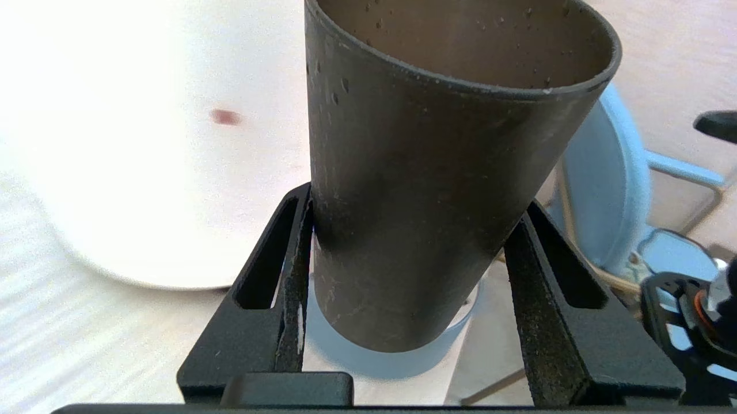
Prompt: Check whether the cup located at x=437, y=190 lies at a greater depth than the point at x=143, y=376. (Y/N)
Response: N

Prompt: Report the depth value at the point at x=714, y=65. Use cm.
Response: 91.2 cm

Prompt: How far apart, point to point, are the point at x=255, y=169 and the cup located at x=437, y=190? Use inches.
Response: 4.5 in

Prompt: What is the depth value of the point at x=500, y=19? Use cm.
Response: 12.2 cm

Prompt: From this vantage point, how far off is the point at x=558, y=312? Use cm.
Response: 8.9 cm

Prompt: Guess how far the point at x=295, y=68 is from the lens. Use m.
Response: 0.154 m

